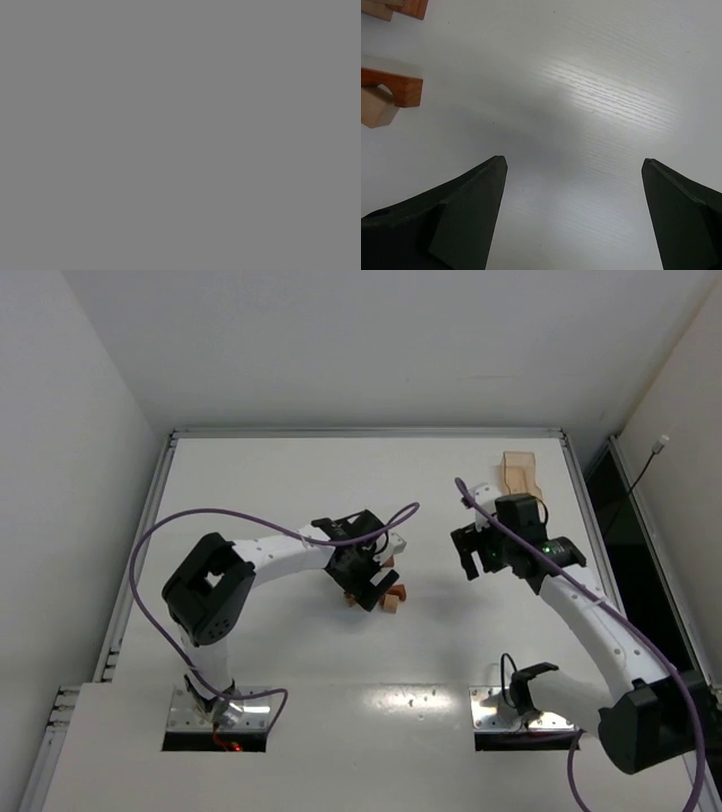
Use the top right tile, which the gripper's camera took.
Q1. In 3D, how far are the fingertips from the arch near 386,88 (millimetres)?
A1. Roughly 236 millimetres.

